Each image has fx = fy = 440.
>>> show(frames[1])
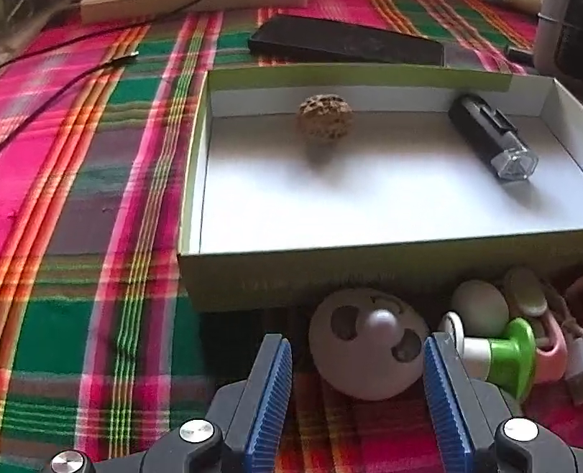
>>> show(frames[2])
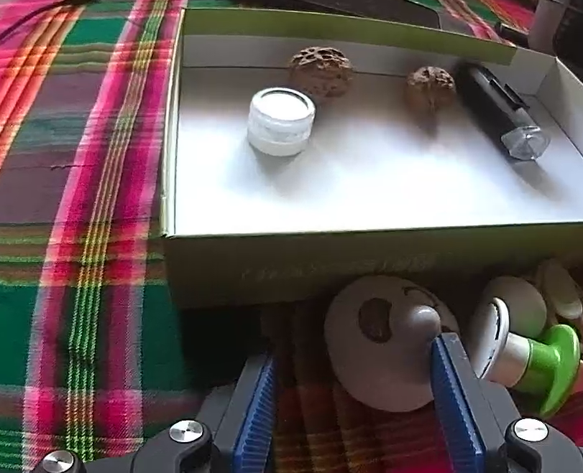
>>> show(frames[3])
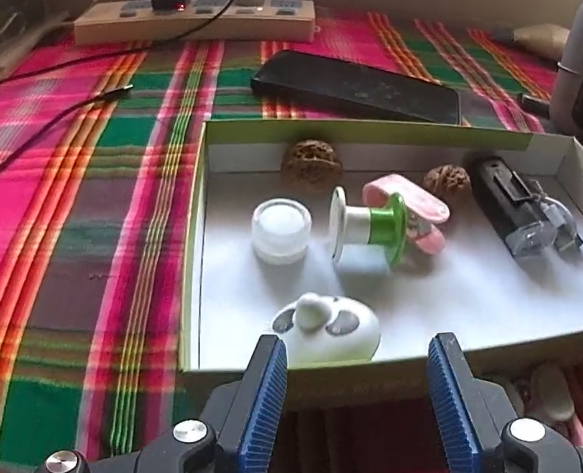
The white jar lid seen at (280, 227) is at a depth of 197mm.
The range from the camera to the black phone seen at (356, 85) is 326mm.
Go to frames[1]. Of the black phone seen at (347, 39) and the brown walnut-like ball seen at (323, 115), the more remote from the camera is the black phone.
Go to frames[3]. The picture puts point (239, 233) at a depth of 218mm.
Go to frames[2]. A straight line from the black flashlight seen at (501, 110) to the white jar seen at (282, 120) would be 122mm long.
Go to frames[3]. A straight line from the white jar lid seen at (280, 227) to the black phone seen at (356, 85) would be 179mm long.
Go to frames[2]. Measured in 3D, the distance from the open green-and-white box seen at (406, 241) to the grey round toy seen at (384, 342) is 30mm.
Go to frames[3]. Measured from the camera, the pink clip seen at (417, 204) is 205mm away.
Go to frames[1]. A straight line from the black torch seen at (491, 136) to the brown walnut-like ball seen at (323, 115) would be 99mm long.
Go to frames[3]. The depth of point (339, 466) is 142mm.
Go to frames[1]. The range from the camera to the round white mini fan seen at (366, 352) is 147mm.
